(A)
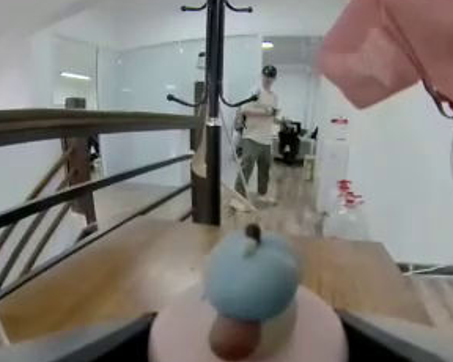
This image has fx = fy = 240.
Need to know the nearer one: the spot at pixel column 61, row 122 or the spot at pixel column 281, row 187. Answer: spot at pixel column 61, row 122
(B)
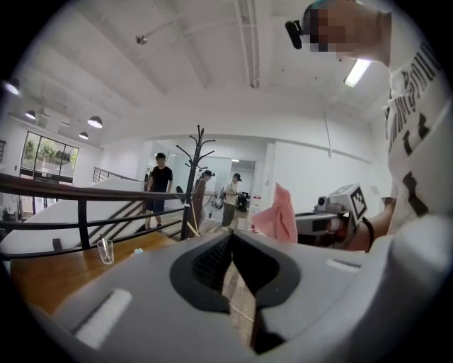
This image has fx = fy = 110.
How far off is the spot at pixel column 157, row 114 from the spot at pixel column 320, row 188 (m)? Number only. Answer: 4.23
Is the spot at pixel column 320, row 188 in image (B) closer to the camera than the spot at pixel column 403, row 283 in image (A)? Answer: No.
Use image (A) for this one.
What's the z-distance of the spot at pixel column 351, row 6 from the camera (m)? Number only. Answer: 0.13
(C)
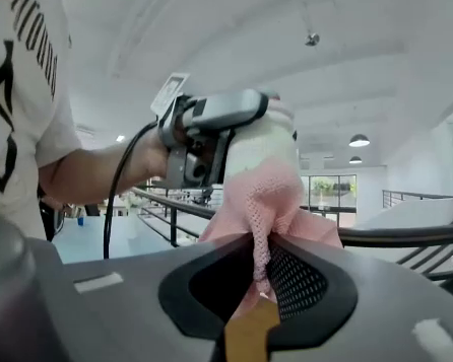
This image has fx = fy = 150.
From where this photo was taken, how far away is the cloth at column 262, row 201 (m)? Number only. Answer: 0.11
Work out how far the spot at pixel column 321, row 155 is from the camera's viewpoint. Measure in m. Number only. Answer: 5.67
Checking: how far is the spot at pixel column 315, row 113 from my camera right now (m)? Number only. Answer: 3.83
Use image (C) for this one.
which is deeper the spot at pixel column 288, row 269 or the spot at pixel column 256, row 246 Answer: spot at pixel column 256, row 246
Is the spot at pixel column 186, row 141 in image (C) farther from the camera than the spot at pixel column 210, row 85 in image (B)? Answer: No.
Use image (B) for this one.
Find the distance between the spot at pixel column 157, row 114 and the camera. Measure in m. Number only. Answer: 2.44
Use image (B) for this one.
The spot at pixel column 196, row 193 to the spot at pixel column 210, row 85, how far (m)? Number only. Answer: 2.61
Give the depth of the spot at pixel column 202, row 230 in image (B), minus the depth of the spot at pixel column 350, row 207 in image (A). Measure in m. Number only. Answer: 1.23
